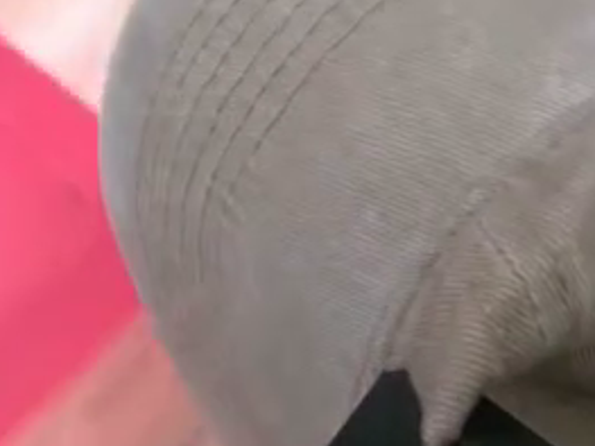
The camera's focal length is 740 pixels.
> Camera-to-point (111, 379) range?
251 mm
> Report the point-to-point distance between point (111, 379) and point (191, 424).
32 mm
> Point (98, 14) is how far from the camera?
326 mm
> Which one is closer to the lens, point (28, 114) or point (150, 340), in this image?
Point (150, 340)
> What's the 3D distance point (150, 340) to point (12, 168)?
92 mm
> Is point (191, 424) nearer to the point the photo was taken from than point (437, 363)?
No
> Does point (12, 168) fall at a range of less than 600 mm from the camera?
Yes
